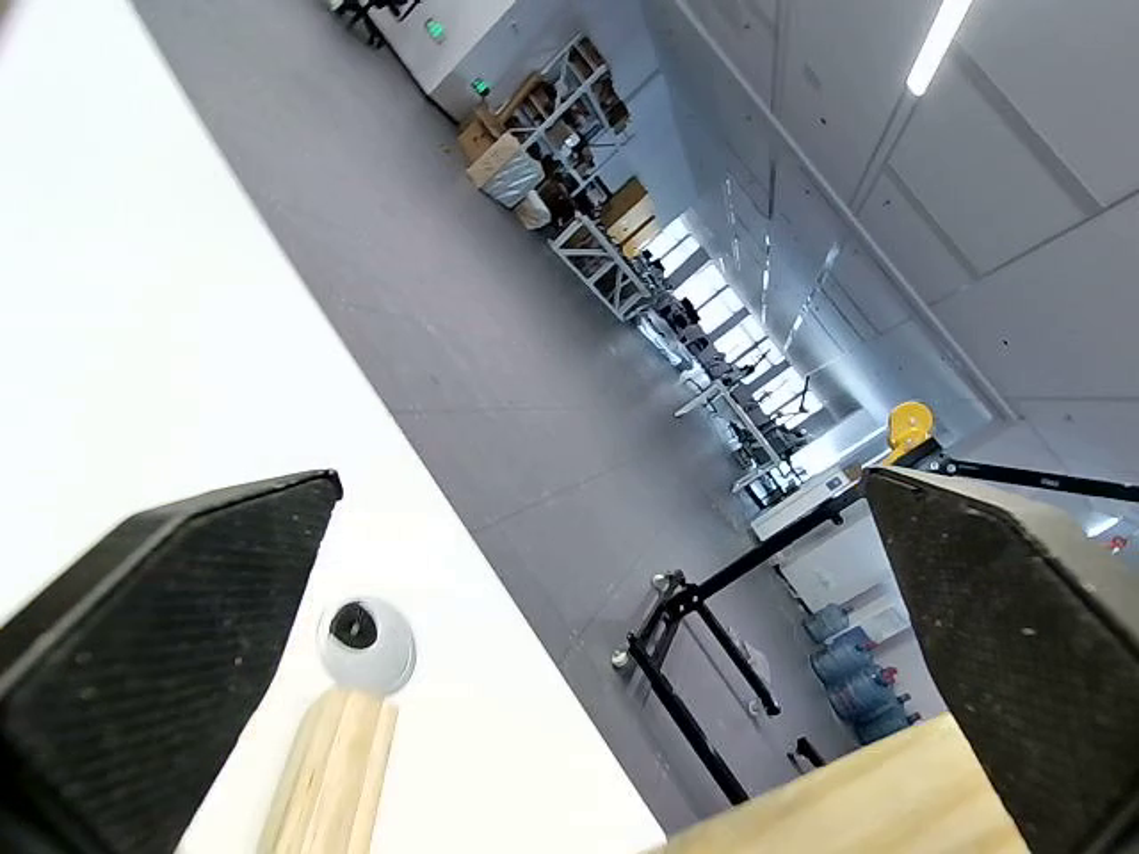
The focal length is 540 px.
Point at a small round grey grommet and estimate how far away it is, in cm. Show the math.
Location: (365, 641)
Endpoints: (319, 646), (413, 646)
Size in the image = 413 - 319 = 94 px
Physical size ~ 5.4 cm
Depth = focal length * physical size / size in the image = 540 * 5.4 / 94 = 31.0 cm
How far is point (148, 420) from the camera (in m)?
0.267
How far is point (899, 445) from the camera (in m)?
1.931
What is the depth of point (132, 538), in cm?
6.1
